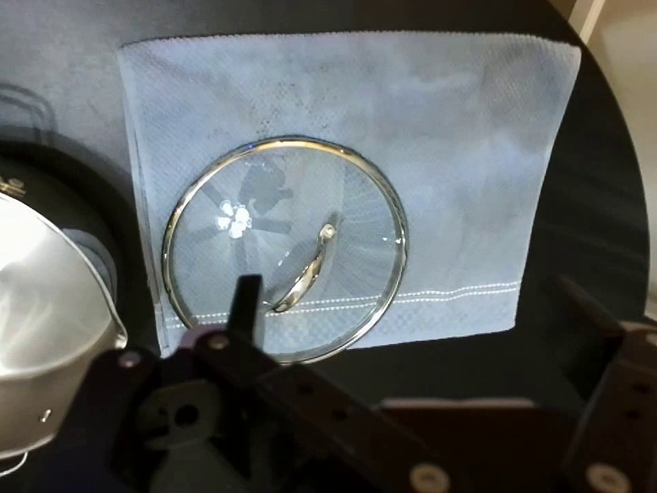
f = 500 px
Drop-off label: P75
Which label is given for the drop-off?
The drop-off label is P75.

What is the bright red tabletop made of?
The tabletop is black, not red.

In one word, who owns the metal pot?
Unknown

Please tell me the depth of the cloth at pixel [456, 165] as seen from the camera.
52.5cm.

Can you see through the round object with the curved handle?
Yes, you can see through it.

Checking: how far is the lid at pixel [278, 257] from my camera right now?
52.4cm.

How far away from the viewer does the surface at [532, 300] sit?
62.3cm.

Depth reading at the surface at [2, 31]?
39.8cm.

